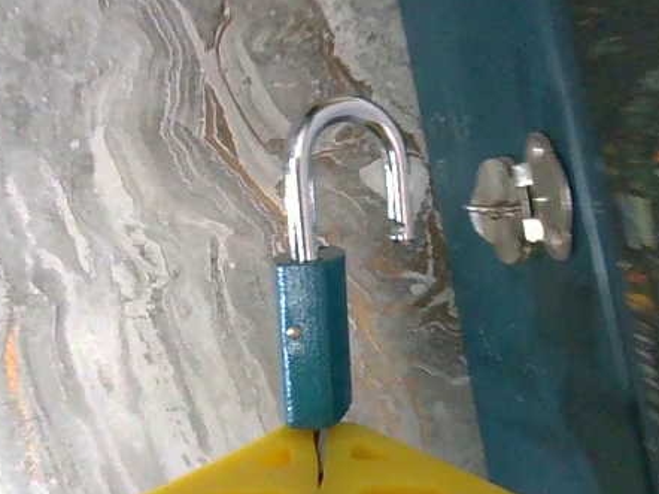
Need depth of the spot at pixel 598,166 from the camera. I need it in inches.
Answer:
3.7 inches from the camera.
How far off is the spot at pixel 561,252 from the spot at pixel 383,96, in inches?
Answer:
Close to 3.3 inches.
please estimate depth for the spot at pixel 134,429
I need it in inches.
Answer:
5.9 inches.
